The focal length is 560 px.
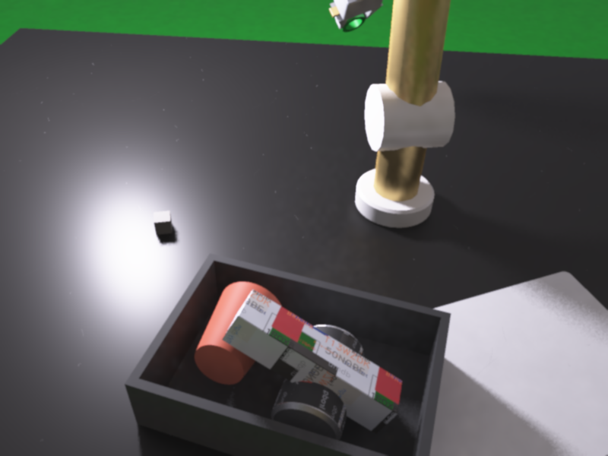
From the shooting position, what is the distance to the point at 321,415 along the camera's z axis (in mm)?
538

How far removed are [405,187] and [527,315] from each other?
0.817 feet

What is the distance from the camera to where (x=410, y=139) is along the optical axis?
0.773 meters

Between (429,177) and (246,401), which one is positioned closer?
(246,401)

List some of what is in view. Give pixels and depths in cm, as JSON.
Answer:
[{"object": "cube", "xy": [163, 223], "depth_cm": 82.3}, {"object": "box", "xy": [314, 359], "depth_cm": 54.9}]

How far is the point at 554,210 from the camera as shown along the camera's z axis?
908 mm

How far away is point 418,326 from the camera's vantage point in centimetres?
65.1

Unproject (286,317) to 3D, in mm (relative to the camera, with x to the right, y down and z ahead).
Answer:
(-18, 92, 574)

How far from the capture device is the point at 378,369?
584 mm

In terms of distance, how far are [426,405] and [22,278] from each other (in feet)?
1.828

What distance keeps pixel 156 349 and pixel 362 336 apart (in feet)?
0.829

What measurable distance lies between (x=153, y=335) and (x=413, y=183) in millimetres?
431

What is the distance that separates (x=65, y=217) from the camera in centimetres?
85.8

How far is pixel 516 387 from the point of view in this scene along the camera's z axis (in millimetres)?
651

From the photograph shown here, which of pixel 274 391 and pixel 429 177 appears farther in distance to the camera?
pixel 429 177

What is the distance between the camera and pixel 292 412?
0.547m

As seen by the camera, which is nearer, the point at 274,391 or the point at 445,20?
the point at 274,391

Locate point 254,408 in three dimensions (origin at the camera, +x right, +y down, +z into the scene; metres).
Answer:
(-0.055, 0.200, 0.617)
